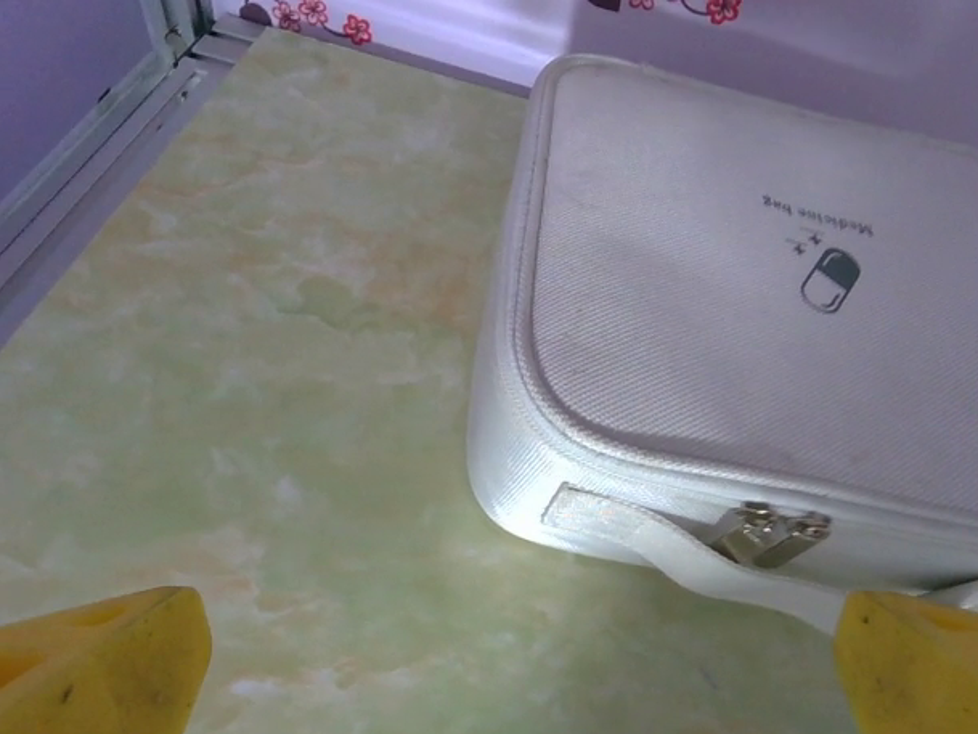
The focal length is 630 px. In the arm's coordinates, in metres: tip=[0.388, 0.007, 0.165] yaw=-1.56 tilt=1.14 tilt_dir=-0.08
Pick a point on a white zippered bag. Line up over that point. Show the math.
White zippered bag: pixel (770, 322)
Spot straight below the gripper: (430, 722)
Error right in the picture ≈ 0.102 m
Error up in the picture ≈ 0.121 m
Picture right, in the arm's axes = (cos(yaw), sin(yaw)) = (cos(-1.56), sin(-1.56)) = (0.011, -1.000)
Picture up, in the arm's axes = (-sin(yaw), cos(yaw)) = (1.000, 0.011)
Move = error right × picture right + error up × picture up = 0.102 × (0.011, -1.000) + 0.121 × (1.000, 0.011) = (0.122, -0.101) m
New position = tip + move = (0.388, 0.007) + (0.122, -0.101) = (0.510, -0.094) m
Distance to move = √(0.122² + (-0.101)²) = 0.158 m
Already lined up (within 0.02 m)? 0.158 ≥ 0.02, so no
